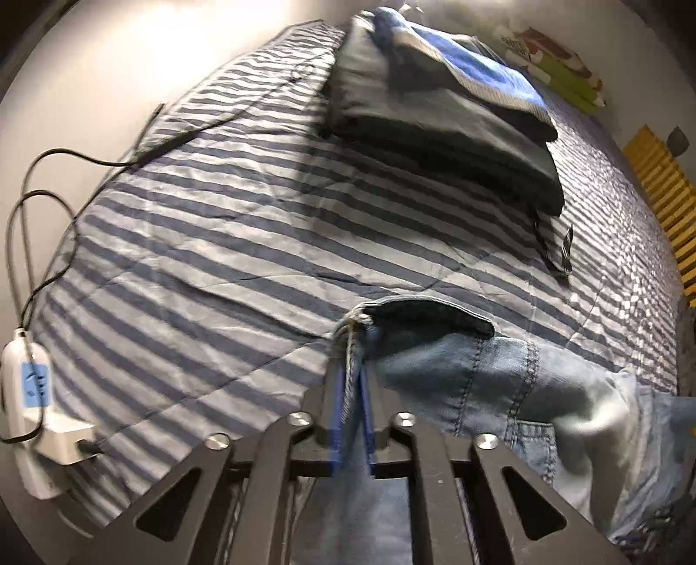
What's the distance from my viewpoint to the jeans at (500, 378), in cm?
12.1 cm
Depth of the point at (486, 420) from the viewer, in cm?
12.2 cm
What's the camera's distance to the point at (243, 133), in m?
0.219 m
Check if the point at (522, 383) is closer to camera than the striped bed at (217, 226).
yes
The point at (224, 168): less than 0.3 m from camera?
yes
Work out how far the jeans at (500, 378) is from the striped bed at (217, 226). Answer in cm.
21.2 cm
